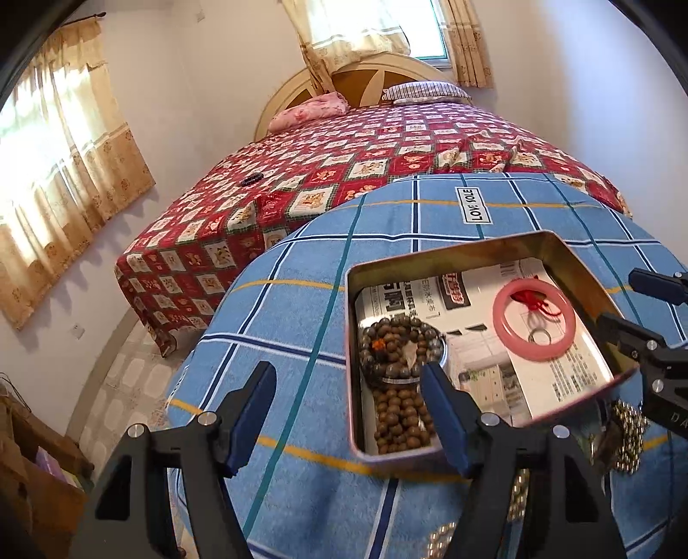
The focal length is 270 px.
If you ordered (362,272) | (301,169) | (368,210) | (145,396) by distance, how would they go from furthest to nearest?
(145,396), (301,169), (368,210), (362,272)

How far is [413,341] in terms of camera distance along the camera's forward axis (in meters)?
0.195

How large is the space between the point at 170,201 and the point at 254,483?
7.837 feet

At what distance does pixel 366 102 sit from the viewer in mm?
1814

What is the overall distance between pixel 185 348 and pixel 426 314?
132.8 cm

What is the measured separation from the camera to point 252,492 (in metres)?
0.130

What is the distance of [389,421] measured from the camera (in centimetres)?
14.0

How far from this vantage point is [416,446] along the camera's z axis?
0.131 m

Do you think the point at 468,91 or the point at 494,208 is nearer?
the point at 494,208

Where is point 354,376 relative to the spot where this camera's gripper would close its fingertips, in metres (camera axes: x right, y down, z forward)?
(0.005, 0.015, 0.028)

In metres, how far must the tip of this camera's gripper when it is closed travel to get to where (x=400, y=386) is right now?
0.049

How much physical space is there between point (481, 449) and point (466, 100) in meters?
2.123

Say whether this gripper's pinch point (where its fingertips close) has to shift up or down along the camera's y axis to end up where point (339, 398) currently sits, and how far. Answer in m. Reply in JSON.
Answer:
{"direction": "down", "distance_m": 0.041}

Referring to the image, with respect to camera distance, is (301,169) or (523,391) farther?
(301,169)

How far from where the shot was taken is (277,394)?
0.626ft

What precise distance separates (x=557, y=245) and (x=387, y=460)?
0.228 meters

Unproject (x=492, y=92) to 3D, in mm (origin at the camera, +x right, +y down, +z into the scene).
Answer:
(1243, -1733, 1489)

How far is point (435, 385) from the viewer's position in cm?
9.4

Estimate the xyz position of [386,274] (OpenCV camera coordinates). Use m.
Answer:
(0.034, -0.019, 0.226)

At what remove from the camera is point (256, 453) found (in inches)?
6.04

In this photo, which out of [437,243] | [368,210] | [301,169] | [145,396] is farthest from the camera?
[145,396]

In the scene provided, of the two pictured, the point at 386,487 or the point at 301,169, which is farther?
the point at 301,169

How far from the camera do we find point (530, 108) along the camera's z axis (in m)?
1.442

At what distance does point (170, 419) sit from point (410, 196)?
1.307 ft

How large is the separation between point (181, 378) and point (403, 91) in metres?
2.074

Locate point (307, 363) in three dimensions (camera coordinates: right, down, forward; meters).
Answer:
(-0.032, 0.055, 0.209)

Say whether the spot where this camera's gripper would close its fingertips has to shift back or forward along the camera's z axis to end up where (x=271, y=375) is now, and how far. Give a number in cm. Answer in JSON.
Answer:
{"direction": "back", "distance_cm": 1.9}
